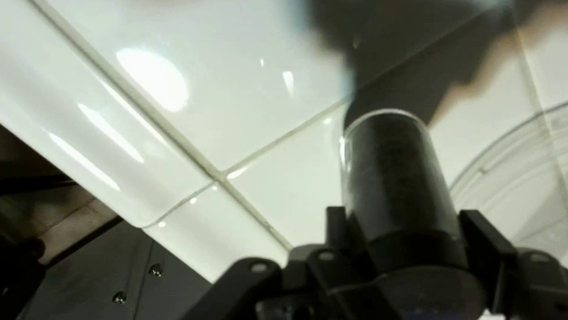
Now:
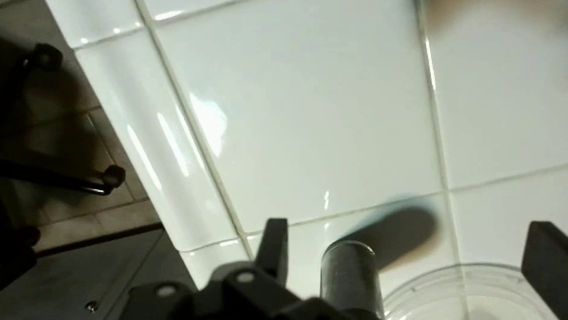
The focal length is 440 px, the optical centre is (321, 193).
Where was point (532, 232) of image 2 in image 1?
on the gripper
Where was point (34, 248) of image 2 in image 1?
[41, 259]
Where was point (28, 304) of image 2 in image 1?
[58, 314]
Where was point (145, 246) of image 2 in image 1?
hidden
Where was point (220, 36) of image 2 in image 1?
out of view
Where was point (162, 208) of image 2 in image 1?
[85, 177]
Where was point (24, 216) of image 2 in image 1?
[19, 230]
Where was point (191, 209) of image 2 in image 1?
[127, 165]
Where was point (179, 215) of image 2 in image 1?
[115, 179]
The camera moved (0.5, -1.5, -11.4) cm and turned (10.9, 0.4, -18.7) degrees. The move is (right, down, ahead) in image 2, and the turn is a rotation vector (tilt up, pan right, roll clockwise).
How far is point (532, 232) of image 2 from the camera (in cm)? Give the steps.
Match in image 1: it moves with the camera, so can't triangulate
Depth: about 15.6 cm
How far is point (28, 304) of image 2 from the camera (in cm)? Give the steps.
Match in image 1: (58, 314)
Lens distortion: small
With the camera's turn undone = (58, 314) rotated by (-10.9, -0.4, 18.7) degrees = (-1, 309)
Parallax in x = -1 - 28 = -29 px
Pixels from centre = -1 - 321 = -322 px
Depth = (focal length * move right - pixels from centre * move ahead) / parallax = (440 * 0.5 - (-322) * (-11.4)) / (-29) = (220 - 3670.8) / (-29) = -3450.8 / (-29) = 119.0 cm
